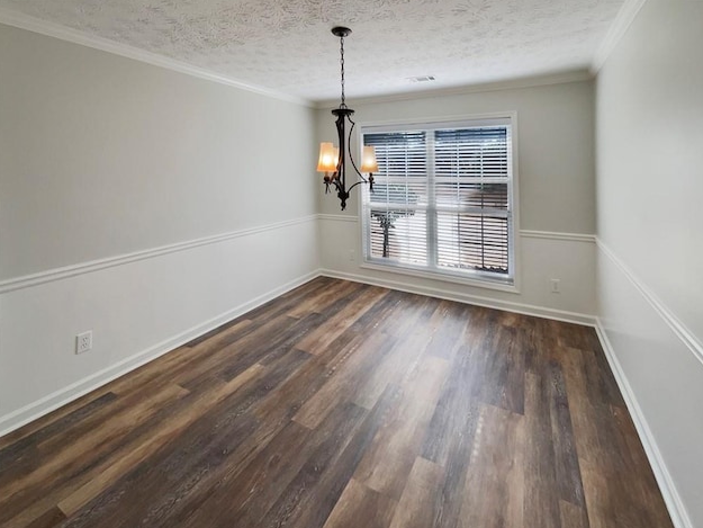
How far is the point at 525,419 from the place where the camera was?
2.23 metres

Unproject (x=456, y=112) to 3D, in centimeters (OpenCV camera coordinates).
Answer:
(116, -168, 400)

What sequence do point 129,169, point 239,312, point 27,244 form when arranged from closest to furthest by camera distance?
point 27,244
point 129,169
point 239,312

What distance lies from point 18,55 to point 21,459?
2307mm

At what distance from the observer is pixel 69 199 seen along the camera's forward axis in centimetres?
245

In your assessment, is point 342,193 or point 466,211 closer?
point 342,193

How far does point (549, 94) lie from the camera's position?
3.50 metres

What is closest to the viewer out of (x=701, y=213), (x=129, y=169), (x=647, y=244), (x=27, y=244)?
(x=701, y=213)

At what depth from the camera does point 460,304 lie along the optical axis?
13.8ft

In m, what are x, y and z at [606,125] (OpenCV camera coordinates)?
(1.98, -1.07, 2.80)

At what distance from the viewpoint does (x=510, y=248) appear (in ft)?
13.1

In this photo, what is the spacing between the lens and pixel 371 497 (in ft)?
5.62

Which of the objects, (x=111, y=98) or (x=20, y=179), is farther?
(x=111, y=98)

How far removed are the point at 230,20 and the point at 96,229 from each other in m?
1.69

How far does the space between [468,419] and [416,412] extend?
0.32 metres

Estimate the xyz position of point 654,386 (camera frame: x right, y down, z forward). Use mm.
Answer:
(1561, 633, 1858)

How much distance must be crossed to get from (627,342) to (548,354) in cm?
70

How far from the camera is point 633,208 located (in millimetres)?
2140

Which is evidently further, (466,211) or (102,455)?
(466,211)

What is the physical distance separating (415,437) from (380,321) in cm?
171

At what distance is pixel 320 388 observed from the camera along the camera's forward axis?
2.60 metres

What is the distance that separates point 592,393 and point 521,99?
280 cm

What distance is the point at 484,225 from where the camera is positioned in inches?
162
